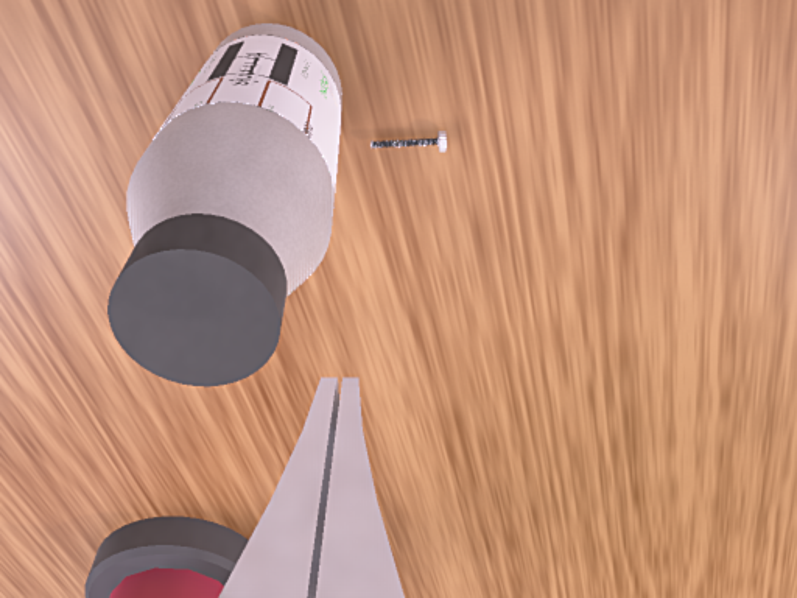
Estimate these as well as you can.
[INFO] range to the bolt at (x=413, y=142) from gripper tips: 138 mm
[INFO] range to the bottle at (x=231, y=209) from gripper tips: 41 mm
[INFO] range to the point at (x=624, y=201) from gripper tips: 176 mm
